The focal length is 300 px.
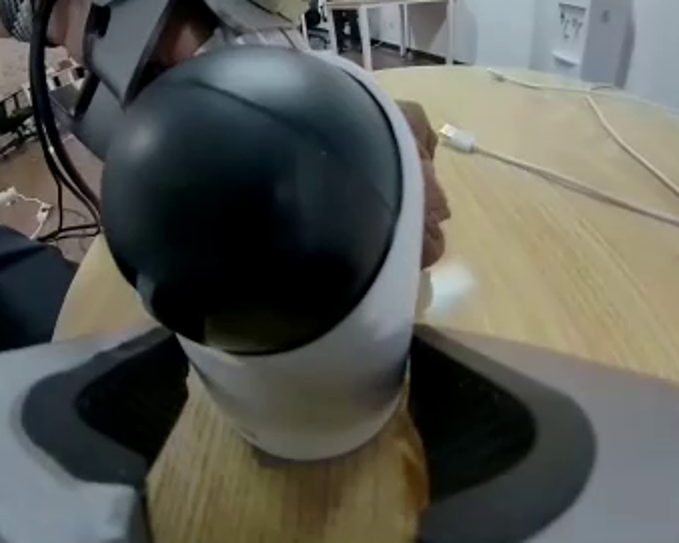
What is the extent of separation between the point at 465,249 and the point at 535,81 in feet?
1.037

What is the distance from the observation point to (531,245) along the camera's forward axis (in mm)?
148

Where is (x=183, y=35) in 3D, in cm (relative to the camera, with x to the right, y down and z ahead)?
(-5.0, -7.4, 6.9)

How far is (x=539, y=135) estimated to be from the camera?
21.6 cm

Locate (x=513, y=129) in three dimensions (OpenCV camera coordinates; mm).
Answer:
(152, -110, 225)

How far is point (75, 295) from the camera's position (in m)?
0.153

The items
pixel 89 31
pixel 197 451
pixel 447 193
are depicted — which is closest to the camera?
pixel 89 31

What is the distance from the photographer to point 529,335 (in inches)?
4.75

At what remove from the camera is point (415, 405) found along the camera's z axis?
0.308 ft

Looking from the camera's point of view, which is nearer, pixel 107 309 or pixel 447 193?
pixel 107 309

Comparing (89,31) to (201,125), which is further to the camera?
(89,31)

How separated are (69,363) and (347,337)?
5.8cm

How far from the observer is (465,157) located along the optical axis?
0.668ft

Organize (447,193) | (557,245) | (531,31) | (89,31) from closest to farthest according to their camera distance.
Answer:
(89,31) → (557,245) → (447,193) → (531,31)

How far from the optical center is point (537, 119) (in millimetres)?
234

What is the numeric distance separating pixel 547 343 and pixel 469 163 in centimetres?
13.2

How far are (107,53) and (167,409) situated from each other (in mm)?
110

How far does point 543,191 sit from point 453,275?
94 mm

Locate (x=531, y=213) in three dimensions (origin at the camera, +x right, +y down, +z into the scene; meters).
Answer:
(0.111, -0.027, 0.162)

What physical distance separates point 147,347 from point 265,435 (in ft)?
0.140

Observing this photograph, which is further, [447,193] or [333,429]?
[447,193]

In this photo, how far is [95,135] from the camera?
0.102 metres

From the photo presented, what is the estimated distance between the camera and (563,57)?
3.446ft
